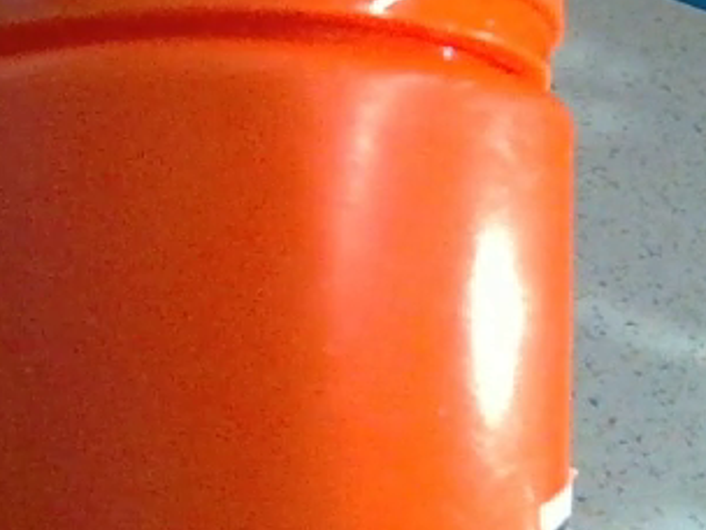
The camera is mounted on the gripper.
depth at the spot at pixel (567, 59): 55.2 cm
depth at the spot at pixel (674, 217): 47.6 cm
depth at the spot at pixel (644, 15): 60.1 cm
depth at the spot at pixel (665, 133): 52.2 cm
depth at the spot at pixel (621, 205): 47.4 cm
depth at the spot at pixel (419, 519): 5.1 cm
